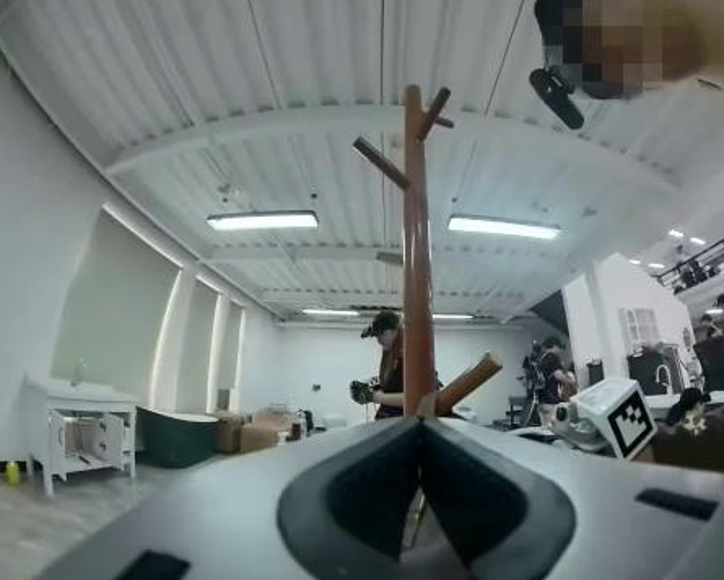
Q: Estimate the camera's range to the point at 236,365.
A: The z-distance from the camera to the point at 236,365 is 4.80 m.
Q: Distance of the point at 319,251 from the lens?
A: The point at 319,251 lies at roughly 3.46 m from the camera.
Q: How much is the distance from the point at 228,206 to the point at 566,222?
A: distance from the point at 228,206 to the point at 566,222 is roughly 4.02 m
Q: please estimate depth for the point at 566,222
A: As far as I can tell, the point at 566,222 is 2.27 m from the camera.
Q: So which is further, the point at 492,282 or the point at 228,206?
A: Of the point at 492,282 and the point at 228,206, the one sitting further away is the point at 492,282.
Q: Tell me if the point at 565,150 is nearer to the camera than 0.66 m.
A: No
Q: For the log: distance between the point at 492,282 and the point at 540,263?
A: The actual distance between the point at 492,282 and the point at 540,263 is close to 0.96 m.
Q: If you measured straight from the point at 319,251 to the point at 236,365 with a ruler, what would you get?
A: In the real scene, the point at 319,251 and the point at 236,365 are separated by 3.15 m, point to point.
